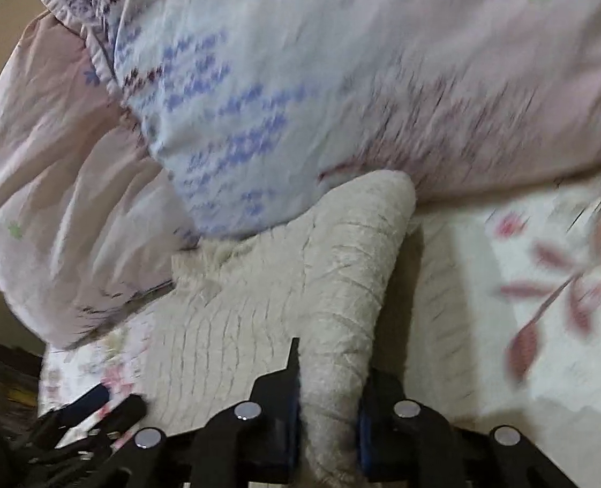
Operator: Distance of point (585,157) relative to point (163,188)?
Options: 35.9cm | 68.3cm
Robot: 35.9cm
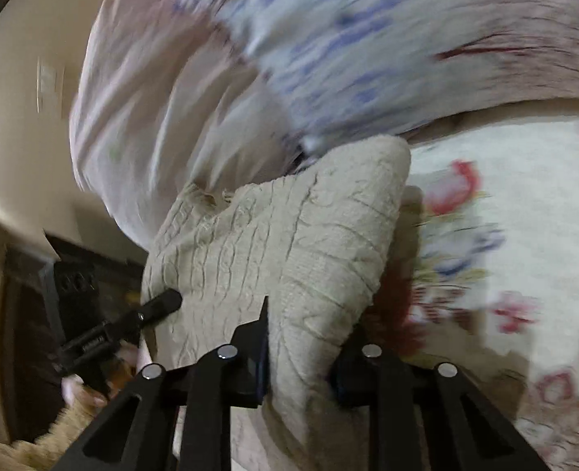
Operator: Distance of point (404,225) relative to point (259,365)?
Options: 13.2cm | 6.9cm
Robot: 13.2cm
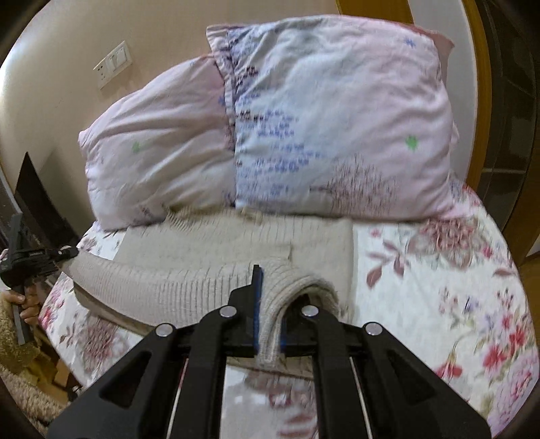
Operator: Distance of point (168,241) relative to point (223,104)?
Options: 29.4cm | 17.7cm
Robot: 29.4cm
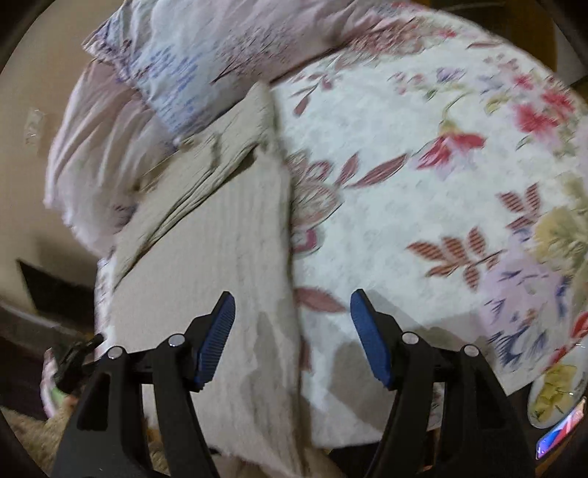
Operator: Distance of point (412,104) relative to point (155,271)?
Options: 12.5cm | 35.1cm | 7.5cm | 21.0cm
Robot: 35.1cm
